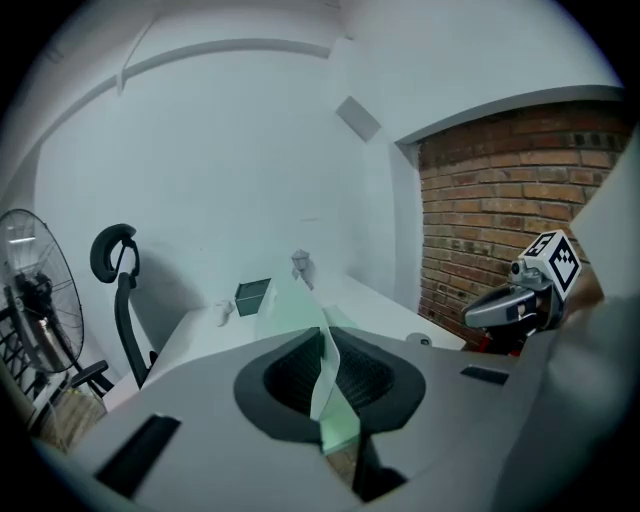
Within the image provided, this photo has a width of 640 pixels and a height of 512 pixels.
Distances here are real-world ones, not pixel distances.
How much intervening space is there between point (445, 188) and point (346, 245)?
54.9 centimetres

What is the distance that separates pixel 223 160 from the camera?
0.486 meters

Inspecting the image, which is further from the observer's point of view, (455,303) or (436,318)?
(436,318)

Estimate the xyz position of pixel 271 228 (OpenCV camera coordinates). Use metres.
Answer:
(-0.204, -0.108, 0.609)

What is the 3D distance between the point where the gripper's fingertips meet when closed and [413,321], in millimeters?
397

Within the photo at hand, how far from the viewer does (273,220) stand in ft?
1.989

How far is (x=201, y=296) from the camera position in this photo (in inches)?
21.20

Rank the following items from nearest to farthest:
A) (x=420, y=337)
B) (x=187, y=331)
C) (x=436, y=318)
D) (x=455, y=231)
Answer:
(x=420, y=337) → (x=187, y=331) → (x=455, y=231) → (x=436, y=318)

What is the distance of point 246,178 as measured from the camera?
0.535 meters

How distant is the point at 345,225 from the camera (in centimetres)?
72.8

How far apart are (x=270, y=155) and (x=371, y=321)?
0.727 m

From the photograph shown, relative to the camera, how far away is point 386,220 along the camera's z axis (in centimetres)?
68.9

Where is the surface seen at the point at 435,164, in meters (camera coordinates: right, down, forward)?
(0.543, -0.424, 0.546)

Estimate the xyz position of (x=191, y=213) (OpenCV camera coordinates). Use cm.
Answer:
(-50.7, -16.1, 47.7)

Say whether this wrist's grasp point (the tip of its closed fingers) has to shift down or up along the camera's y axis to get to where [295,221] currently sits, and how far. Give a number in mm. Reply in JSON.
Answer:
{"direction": "up", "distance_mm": 195}

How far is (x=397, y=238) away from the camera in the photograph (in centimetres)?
66.7

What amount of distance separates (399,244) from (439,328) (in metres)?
0.439

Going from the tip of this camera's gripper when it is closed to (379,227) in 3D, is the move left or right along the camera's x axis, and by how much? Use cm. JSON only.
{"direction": "right", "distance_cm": 29.7}

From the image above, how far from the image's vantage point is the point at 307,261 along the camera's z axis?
2.063 feet

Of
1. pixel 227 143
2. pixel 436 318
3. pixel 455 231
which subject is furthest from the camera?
pixel 436 318

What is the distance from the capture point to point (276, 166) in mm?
569

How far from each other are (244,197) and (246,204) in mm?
30

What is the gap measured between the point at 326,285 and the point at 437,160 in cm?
79.5

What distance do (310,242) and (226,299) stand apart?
0.453 meters

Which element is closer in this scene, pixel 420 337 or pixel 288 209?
pixel 420 337

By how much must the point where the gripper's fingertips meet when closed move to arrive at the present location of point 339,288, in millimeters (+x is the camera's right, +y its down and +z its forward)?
(76, 97, 536)
